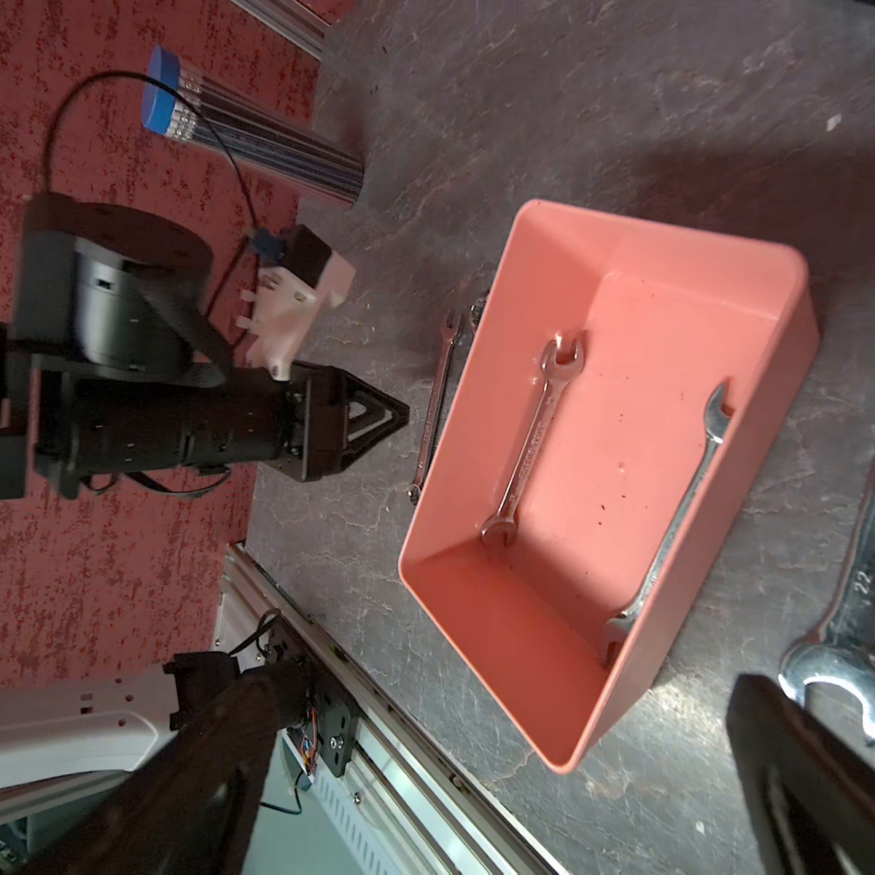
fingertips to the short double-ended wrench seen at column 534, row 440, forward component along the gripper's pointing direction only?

The forward offset of the short double-ended wrench seen at column 534, row 440 from the gripper's fingertips along the gripper's axis is 245 mm.

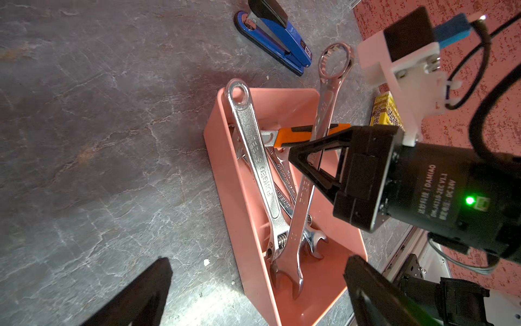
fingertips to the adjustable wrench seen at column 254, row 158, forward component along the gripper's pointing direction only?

The forward offset of the adjustable wrench seen at column 254, row 158 from the gripper's fingertips along the gripper's axis is 116 mm.

